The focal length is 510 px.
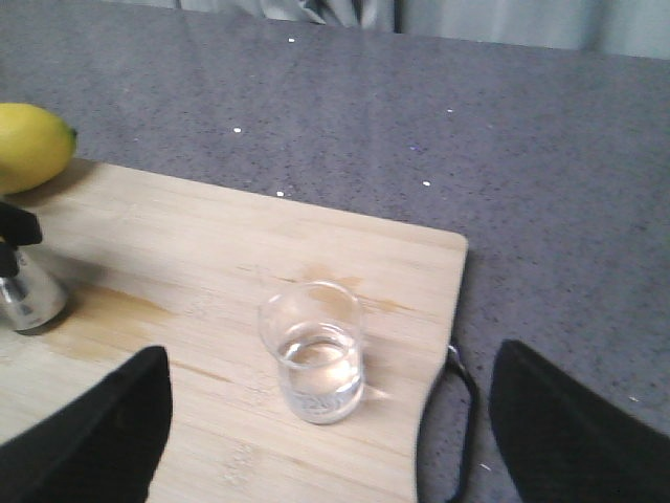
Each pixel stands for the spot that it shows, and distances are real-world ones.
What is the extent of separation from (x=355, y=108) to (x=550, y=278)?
0.251 meters

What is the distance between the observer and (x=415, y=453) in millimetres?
253

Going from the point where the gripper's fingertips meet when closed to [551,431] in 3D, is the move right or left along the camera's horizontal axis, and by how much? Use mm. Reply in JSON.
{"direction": "right", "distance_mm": 37}

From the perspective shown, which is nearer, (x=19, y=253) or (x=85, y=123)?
(x=19, y=253)

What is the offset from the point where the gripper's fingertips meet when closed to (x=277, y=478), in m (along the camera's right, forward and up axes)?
(-0.030, 0.128, -0.081)

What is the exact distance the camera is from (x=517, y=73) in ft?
1.737

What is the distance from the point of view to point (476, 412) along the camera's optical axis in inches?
11.07

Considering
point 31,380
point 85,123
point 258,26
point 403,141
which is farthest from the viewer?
point 258,26

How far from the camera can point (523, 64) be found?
0.542m

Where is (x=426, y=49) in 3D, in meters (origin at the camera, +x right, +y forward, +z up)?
(0.098, 0.575, 0.213)

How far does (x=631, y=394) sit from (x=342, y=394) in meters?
0.163

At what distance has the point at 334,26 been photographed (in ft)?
2.048

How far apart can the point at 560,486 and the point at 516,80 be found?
19.64 inches

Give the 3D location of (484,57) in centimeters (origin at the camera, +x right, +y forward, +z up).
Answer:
(15.7, 55.7, 19.8)

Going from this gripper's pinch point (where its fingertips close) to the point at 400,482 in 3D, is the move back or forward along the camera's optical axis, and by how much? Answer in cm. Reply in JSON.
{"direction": "forward", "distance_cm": 12.4}

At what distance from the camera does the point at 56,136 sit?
381 millimetres

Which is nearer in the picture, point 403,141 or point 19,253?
point 19,253

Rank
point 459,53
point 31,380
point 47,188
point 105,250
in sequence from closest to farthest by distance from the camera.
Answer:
point 31,380, point 105,250, point 47,188, point 459,53

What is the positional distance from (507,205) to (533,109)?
0.465 ft

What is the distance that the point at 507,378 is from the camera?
0.109 meters

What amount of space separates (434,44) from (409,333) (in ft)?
1.317

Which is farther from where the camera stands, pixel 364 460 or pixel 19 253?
pixel 19 253

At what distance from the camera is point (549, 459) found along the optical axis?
93 mm

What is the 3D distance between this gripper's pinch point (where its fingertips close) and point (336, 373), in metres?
0.131

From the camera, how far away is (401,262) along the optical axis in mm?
336

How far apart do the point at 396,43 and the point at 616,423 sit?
567mm

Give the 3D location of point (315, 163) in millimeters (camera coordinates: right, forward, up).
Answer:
(-20, 441, 66)
